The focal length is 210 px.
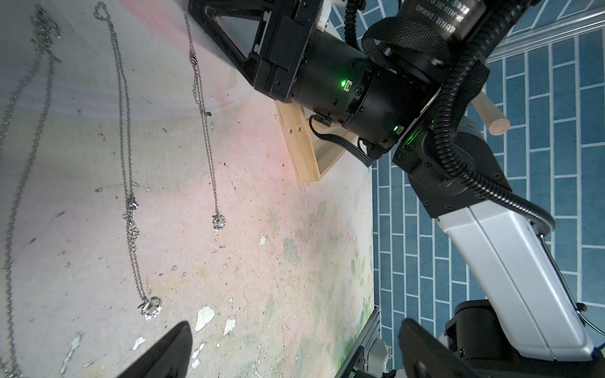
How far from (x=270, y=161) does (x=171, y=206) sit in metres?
0.14

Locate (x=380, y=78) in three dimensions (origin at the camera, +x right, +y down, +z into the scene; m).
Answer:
(0.059, -0.081, 0.149)

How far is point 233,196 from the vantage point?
0.23 meters

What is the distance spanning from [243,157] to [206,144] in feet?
0.15

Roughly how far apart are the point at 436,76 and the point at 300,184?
23.1 centimetres

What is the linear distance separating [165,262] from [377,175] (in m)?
0.70

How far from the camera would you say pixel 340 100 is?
0.16 m

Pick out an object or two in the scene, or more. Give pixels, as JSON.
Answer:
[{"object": "necklace", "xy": [210, 154]}]

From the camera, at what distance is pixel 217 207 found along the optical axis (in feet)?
0.71

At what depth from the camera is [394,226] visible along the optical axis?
71.9 cm

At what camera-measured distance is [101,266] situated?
0.14 m

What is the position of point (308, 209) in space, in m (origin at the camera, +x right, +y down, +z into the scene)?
(0.022, 0.012, 0.364)

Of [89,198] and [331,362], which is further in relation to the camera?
[331,362]

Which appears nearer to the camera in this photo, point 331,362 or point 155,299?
point 155,299

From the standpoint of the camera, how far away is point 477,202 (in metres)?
0.16

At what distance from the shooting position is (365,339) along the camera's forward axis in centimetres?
61.8

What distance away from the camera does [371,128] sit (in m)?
0.16

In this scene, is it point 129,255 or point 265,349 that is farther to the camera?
point 265,349
